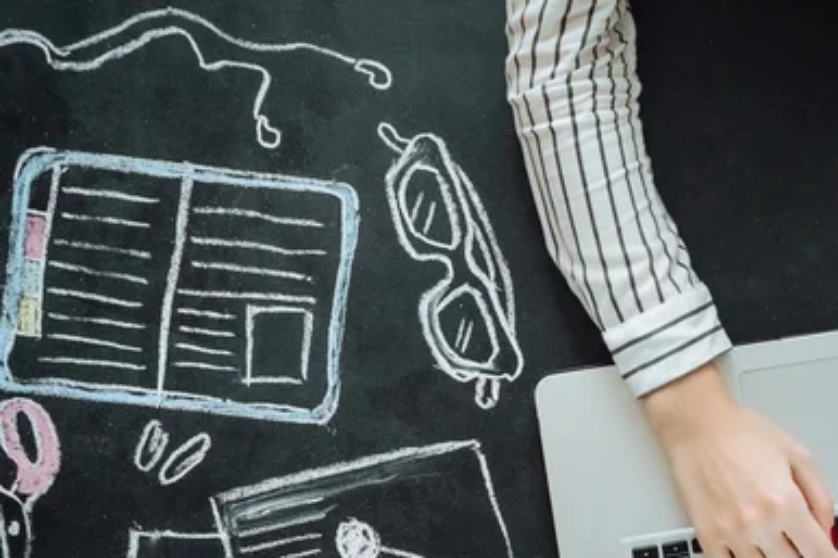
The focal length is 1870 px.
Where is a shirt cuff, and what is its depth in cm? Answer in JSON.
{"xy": [667, 341], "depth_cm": 116.1}
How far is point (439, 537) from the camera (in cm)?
124.6
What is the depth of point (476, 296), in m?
1.246
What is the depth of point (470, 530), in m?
1.245
